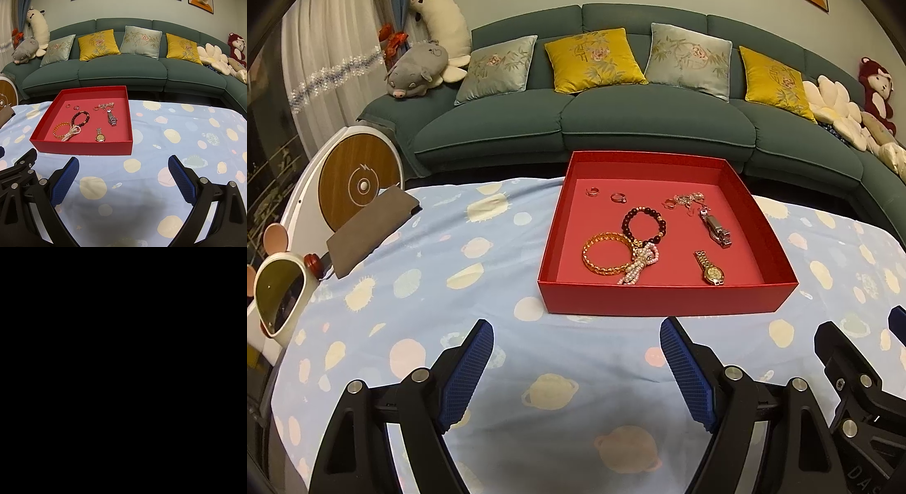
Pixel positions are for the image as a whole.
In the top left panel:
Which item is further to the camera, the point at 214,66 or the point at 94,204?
the point at 214,66

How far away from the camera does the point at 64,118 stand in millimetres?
334

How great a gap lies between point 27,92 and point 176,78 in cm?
141.5

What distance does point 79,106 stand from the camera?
0.382 meters

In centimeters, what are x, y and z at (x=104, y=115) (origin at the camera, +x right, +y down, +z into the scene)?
(-5.5, -2.4, 34.4)

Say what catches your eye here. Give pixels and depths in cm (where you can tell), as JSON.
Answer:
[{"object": "pearl strand", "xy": [72, 133]}, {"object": "gold watch", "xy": [100, 135], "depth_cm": 27.8}, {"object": "tangled chain", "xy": [106, 105]}, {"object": "dark bead bracelet", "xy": [81, 119]}, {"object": "silver watch", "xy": [112, 119], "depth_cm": 30.7}, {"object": "gold bangle", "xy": [60, 129]}]

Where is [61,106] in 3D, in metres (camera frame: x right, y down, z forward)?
(-0.223, -0.061, 0.379)

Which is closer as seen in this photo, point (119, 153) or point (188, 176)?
point (188, 176)

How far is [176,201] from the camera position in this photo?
16.4 centimetres

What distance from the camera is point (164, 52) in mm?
1071

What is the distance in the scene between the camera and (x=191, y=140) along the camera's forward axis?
0.883 feet

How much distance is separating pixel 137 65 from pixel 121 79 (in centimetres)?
17.3

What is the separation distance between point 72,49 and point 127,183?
1.436m

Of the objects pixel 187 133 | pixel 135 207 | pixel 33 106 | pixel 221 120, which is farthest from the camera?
pixel 33 106

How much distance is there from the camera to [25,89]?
2.786 feet

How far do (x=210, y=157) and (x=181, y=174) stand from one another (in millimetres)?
234

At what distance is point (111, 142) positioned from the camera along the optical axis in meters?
0.211

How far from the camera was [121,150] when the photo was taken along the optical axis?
0.754ft
